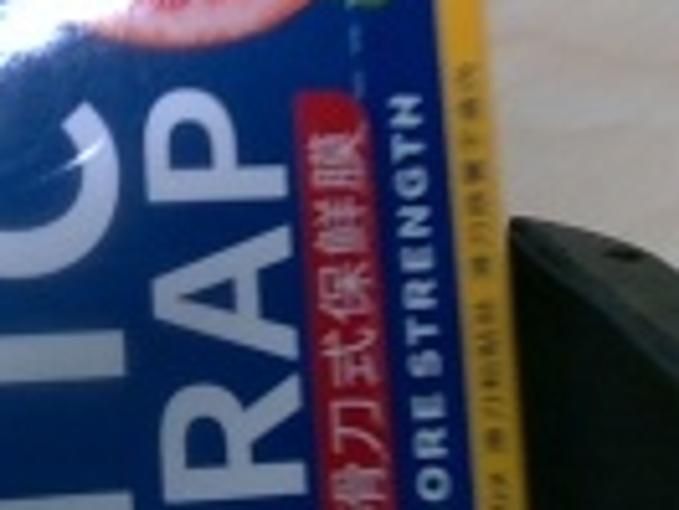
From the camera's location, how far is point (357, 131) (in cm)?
8.2

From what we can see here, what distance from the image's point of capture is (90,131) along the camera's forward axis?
76mm

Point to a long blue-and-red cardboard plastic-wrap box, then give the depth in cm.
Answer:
(126,255), 7.7 cm

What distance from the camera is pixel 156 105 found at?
78mm

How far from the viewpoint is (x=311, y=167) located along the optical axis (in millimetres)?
81

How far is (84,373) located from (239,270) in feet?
0.042

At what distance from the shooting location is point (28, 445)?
0.241ft

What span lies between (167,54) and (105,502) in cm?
3.1

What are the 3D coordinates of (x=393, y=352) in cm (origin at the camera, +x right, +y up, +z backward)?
(0.3, -0.7, -8.2)

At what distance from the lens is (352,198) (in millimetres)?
82

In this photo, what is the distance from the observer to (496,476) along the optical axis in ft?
0.276

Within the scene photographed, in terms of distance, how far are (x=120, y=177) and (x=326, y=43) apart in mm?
18

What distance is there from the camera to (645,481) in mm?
85

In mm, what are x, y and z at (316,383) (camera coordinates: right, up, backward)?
(-2, -9, -80)
